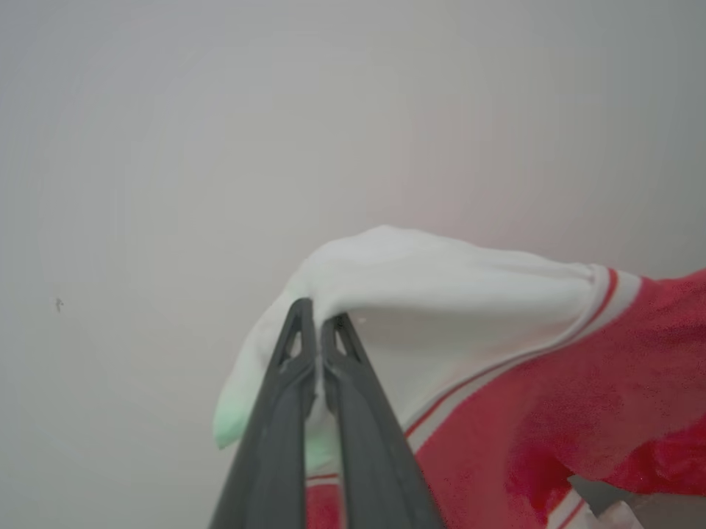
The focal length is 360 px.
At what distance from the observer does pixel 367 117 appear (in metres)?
0.243

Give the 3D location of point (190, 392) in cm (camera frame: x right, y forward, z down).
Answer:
(-12.4, 26.5, 9.8)

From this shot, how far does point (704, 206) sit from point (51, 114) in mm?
535

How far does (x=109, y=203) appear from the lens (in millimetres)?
217

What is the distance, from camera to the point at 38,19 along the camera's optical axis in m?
0.213

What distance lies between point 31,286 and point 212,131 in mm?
161

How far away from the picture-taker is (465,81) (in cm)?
25.3

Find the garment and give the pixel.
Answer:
(585, 397)

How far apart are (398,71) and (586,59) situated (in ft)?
0.474

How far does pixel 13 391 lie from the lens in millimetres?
232

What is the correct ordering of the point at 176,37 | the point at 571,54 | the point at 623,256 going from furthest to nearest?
the point at 623,256
the point at 571,54
the point at 176,37

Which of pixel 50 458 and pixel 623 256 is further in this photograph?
pixel 623 256

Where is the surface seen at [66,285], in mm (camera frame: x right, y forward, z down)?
(-193, 223, 14)

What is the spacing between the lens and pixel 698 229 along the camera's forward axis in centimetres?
34.4

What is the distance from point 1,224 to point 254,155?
17.7cm

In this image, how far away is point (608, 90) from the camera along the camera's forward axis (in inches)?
11.05

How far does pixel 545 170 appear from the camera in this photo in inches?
11.28
